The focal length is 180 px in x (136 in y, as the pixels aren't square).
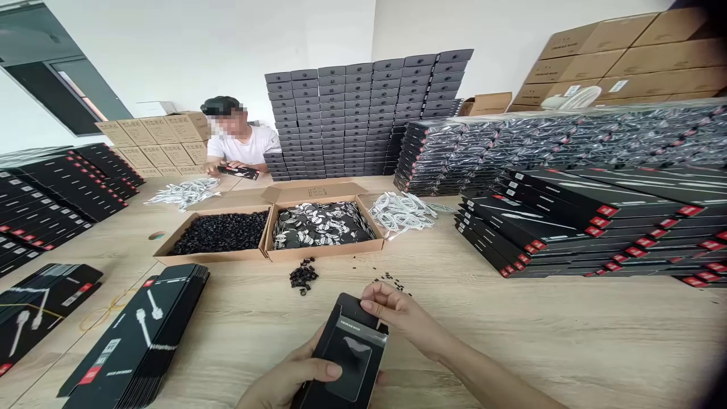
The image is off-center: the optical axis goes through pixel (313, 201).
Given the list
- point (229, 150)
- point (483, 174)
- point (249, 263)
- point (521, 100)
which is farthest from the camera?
point (521, 100)

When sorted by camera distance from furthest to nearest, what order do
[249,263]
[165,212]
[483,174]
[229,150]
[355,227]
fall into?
[229,150], [165,212], [483,174], [355,227], [249,263]

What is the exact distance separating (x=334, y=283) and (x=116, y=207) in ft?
3.788

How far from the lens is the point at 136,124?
2.068m

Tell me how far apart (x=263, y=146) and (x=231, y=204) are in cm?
66.0

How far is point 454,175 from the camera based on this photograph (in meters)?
0.652

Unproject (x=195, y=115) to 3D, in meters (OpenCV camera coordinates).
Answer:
(-1.413, -1.367, 2.166)

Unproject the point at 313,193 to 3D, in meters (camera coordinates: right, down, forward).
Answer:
(0.003, -0.047, 0.768)

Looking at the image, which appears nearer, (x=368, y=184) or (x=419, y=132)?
(x=419, y=132)

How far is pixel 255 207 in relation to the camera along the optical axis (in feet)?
2.341

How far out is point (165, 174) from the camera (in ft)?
9.733

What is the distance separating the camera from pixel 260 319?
0.369 m

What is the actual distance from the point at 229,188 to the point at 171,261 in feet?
1.938

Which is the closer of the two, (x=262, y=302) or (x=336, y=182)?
(x=262, y=302)

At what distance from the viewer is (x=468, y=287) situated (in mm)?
393

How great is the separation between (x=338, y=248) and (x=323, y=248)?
4.1 centimetres

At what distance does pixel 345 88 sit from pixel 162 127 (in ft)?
8.061

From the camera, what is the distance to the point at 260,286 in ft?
1.435

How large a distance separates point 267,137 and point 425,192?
994mm

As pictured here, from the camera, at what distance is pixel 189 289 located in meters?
0.385

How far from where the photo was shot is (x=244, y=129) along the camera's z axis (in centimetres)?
101.9

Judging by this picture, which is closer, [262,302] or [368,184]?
[262,302]

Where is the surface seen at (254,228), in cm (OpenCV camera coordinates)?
(-20.1, 12.1, 62.1)
